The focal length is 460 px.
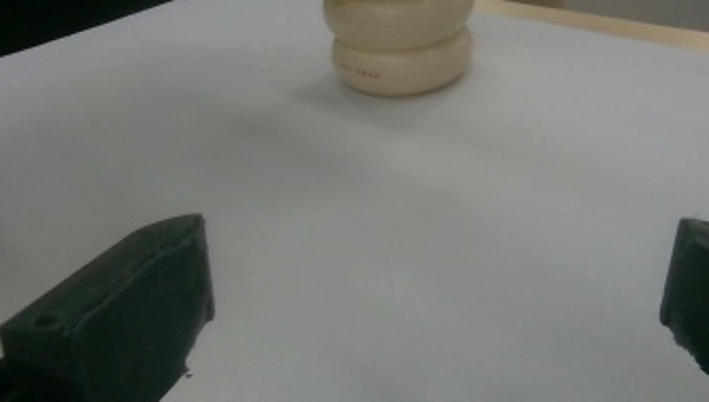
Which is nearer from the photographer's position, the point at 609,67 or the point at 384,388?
the point at 384,388

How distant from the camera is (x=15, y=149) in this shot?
329 mm

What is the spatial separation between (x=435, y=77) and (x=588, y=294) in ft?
0.597

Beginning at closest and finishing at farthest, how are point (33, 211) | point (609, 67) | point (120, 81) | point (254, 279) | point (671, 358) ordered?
point (671, 358) → point (254, 279) → point (33, 211) → point (609, 67) → point (120, 81)

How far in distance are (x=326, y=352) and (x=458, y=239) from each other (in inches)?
3.15

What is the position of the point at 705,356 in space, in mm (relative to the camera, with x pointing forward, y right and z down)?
(77, 62, 28)

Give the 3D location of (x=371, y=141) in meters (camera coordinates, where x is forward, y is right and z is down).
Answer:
(0.286, 0.011, -0.037)

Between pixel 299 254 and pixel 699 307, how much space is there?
6.63 inches

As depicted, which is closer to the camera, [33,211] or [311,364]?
[311,364]

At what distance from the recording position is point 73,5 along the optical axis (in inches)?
22.60

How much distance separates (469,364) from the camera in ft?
0.549

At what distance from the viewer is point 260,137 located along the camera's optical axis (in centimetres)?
30.5

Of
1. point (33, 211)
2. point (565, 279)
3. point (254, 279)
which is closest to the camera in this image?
point (565, 279)

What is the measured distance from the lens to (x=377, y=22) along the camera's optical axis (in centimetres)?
28.7

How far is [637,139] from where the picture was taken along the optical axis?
255 mm

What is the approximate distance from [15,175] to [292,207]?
188mm

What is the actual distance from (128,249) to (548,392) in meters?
0.142

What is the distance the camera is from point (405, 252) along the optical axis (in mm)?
214

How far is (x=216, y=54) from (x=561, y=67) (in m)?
0.290

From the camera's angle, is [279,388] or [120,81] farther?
[120,81]

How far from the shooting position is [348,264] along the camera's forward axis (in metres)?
0.212

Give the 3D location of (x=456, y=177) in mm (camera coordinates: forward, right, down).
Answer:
(249, 56, -13)

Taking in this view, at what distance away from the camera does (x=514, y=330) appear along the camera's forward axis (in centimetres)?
17.5
